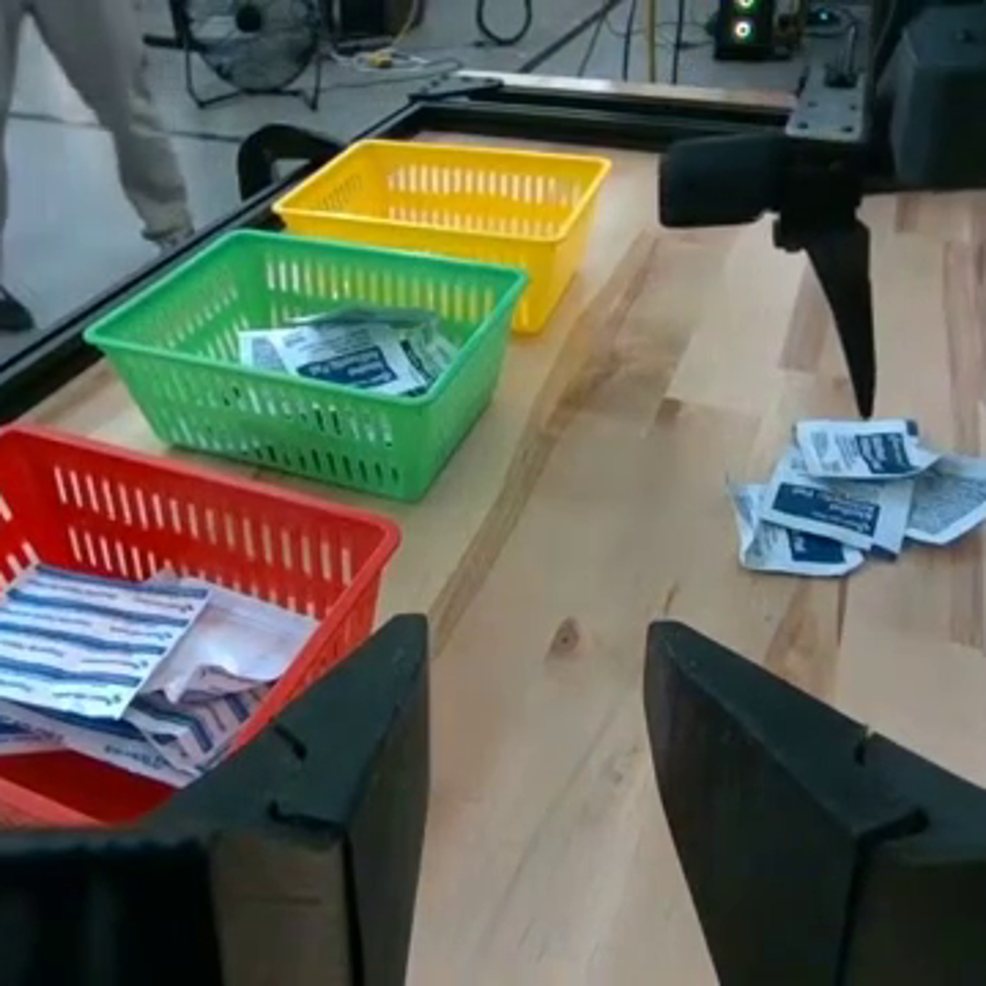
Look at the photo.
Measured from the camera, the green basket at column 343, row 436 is 33 cm away.
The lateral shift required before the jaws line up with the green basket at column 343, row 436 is 6 cm left.
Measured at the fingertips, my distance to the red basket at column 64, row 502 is 24 cm.
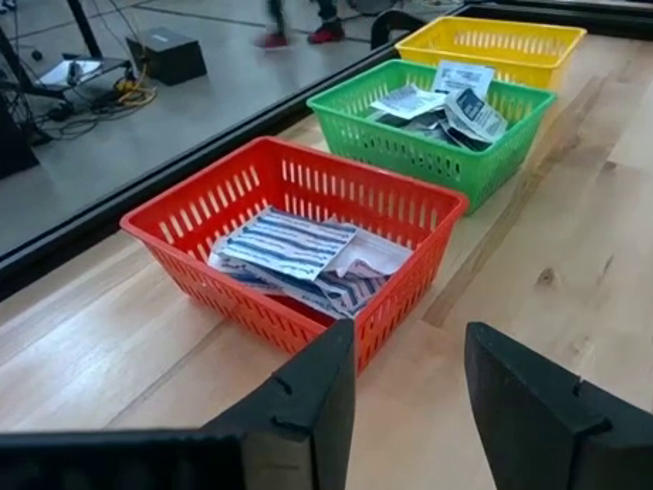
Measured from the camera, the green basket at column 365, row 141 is 33 cm away.
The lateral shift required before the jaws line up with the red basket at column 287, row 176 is 7 cm left.
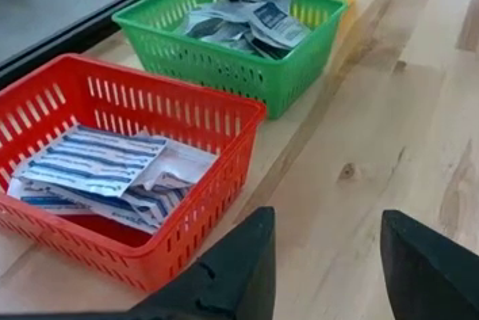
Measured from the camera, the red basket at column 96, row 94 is 29 cm away.
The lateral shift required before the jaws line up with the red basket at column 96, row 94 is 14 cm left.
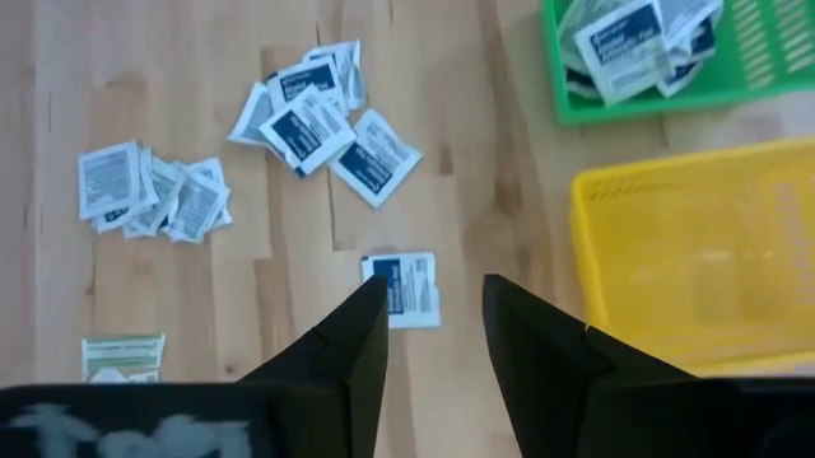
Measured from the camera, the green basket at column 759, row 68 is 26 cm away.
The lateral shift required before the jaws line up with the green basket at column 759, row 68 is 22 cm right.
